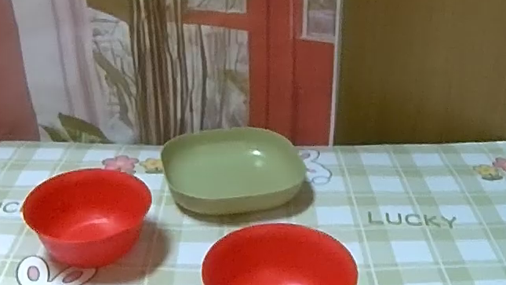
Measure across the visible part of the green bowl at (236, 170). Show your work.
Real span ≈ 15.2 cm
Edge pixels: (165, 177), (304, 164)
Apparent span = √((304 − 165)² + (177 − 164)²) = 140 px
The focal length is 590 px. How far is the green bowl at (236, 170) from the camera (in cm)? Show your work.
Distance from the camera = focal length × real span ÷ apparent span = 590 × 15.2 ÷ 140 = 64.1 cm
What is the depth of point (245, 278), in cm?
48.1
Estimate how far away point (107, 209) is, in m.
0.559
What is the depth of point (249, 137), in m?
0.697
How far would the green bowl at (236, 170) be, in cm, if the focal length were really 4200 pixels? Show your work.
Distance from the camera = focal length × real span ÷ apparent span = 4200 × 15.2 ÷ 140 = 456.0 cm
